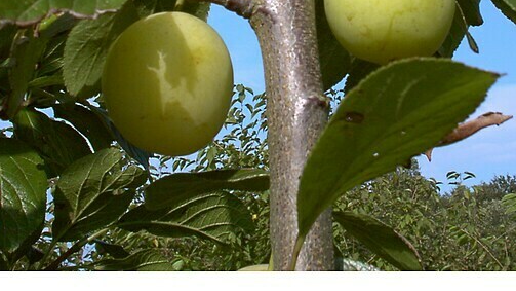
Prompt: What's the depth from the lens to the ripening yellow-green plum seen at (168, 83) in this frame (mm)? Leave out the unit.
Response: 367

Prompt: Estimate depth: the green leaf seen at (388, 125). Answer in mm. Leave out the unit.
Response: 298

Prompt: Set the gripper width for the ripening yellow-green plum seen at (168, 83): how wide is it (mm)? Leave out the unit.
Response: 43

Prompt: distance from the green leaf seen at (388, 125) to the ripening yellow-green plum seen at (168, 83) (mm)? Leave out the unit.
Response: 97

